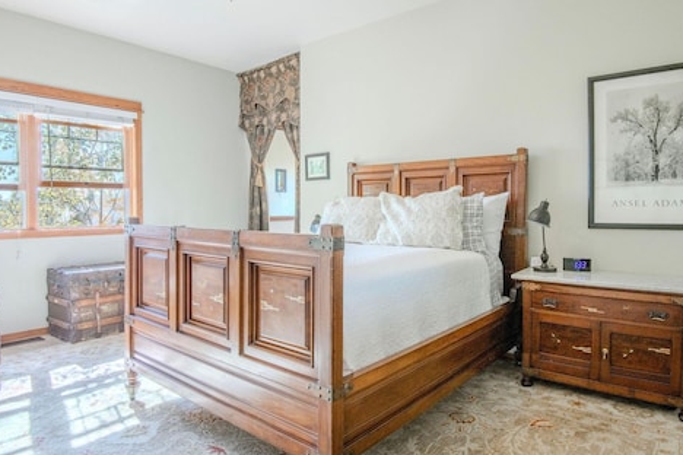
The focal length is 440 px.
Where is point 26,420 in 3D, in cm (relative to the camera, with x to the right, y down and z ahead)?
(-174, 106, 246)

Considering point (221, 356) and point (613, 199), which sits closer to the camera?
point (221, 356)

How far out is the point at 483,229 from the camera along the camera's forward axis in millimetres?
3230

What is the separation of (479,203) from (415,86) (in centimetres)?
135

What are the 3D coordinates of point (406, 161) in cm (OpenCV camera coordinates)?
(60, -62, 402)

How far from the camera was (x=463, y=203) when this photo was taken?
10.6 ft

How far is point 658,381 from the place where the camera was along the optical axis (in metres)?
2.56

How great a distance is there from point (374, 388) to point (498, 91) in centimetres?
260

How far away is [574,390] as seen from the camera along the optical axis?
9.54 ft

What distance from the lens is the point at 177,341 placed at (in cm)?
238

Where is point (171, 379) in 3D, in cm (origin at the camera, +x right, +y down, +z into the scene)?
(-93, 83, 244)

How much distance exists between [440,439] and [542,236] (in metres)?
1.73

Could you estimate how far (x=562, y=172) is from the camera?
321 cm

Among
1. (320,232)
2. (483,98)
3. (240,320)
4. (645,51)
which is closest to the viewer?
(320,232)

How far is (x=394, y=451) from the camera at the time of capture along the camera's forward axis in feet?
7.23

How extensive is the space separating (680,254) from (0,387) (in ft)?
14.7

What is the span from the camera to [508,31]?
3.37 meters

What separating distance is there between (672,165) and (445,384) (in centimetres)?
202

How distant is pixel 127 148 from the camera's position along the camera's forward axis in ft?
15.5

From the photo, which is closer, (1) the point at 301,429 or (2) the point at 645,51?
(1) the point at 301,429

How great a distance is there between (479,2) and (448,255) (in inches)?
85.6

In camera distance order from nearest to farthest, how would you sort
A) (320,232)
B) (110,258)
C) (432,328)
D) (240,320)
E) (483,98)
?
(320,232)
(240,320)
(432,328)
(483,98)
(110,258)
